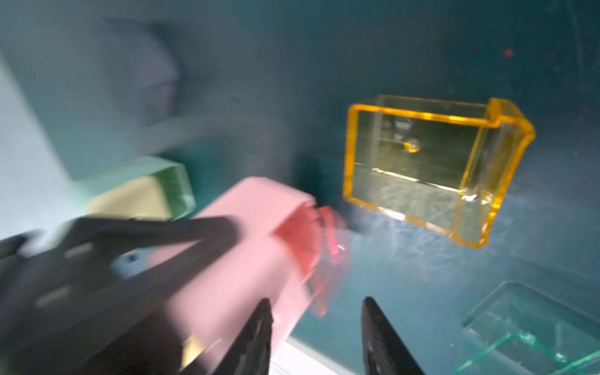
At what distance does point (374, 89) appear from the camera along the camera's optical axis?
0.369 ft

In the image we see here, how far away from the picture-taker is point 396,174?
0.123m

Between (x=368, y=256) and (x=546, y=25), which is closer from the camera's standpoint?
(x=546, y=25)

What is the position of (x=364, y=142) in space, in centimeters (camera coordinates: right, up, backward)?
(3.7, 2.4, -12.6)

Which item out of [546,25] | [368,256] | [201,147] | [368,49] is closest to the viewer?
[546,25]

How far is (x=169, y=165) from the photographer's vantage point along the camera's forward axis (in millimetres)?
229

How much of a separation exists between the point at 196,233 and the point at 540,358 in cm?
19.5

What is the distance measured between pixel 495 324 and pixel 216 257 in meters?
0.158

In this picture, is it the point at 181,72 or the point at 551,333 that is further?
the point at 181,72

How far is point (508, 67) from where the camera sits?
0.272 ft

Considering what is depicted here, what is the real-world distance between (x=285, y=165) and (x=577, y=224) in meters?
0.151

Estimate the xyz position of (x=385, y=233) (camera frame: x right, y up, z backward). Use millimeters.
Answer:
(55, -27, -142)

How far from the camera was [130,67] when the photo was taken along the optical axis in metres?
0.166

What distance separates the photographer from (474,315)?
13.2 cm

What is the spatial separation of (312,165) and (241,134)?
6.3 cm

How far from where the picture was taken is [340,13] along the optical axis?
4.22 inches

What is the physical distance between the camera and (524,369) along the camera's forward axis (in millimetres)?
128

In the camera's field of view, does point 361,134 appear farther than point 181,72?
No

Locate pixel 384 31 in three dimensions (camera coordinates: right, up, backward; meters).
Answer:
(0.039, 0.066, -0.100)

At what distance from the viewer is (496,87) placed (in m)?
0.087

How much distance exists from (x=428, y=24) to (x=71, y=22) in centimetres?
34.0

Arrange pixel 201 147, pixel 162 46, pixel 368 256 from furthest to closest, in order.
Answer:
pixel 201 147, pixel 162 46, pixel 368 256

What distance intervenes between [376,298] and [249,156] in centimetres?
14.0
